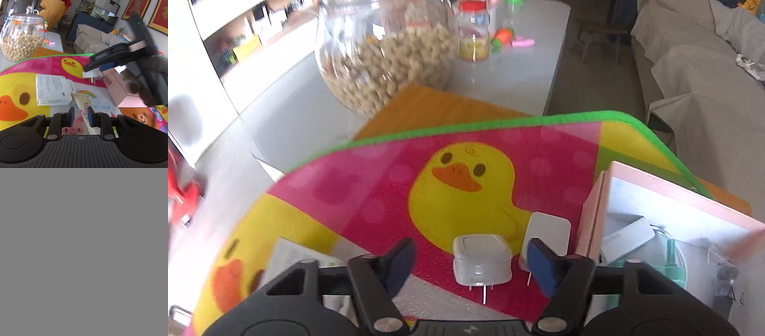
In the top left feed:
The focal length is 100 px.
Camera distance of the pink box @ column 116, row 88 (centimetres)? 27.9 centimetres, roughly.
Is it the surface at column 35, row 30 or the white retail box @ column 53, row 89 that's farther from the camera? the surface at column 35, row 30
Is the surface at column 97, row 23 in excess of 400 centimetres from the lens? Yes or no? No
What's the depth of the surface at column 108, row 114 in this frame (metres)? Depth: 0.232 metres.
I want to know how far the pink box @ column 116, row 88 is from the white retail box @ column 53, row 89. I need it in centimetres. approx 18.5 centimetres
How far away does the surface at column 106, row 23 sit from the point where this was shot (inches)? 84.4 inches.
